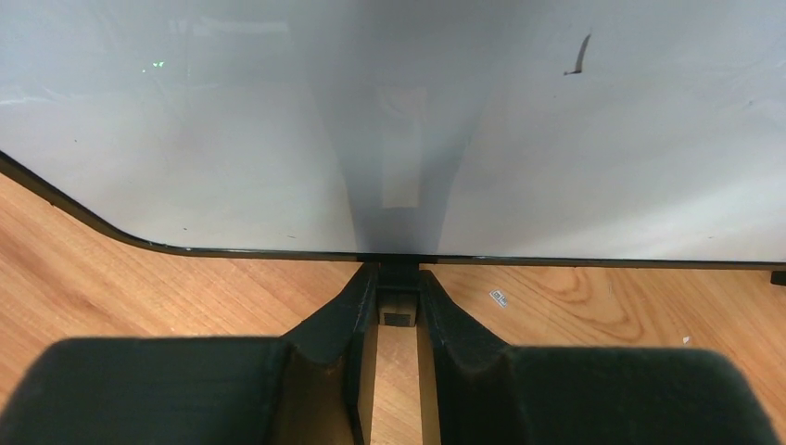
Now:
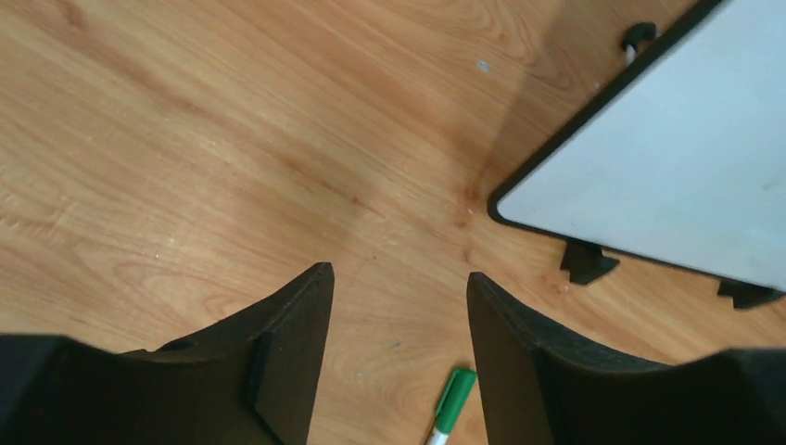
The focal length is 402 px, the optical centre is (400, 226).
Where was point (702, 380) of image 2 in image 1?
on the gripper
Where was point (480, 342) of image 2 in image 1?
on the gripper
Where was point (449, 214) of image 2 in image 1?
out of view
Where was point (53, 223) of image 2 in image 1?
out of view
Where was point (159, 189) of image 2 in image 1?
hidden
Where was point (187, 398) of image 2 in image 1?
on the gripper
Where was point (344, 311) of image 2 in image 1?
out of view
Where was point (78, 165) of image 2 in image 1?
out of view
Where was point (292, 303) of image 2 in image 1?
on the gripper
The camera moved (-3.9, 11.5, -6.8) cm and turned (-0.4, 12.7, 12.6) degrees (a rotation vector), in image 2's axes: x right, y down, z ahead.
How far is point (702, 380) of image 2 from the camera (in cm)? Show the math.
Match in image 1: it moves with the camera, so can't triangulate
Estimated depth ~ 3.8 cm
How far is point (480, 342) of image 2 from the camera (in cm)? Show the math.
Match in image 1: it moves with the camera, so can't triangulate
Estimated depth ~ 12.1 cm
